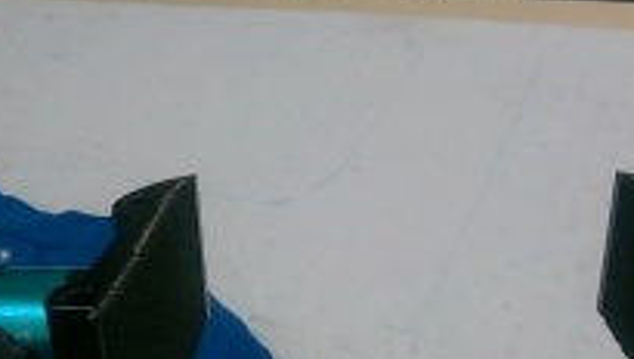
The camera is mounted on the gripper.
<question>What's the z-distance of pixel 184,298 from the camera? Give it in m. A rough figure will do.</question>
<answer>About 0.10 meters</answer>
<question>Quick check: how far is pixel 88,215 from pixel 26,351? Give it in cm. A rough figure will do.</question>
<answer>About 27 centimeters</answer>
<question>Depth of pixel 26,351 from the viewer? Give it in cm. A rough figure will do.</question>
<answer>About 8 centimeters</answer>
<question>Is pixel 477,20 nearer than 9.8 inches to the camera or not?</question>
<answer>No</answer>
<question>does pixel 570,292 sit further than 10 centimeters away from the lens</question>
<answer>Yes</answer>
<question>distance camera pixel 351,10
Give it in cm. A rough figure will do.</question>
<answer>About 50 centimeters</answer>
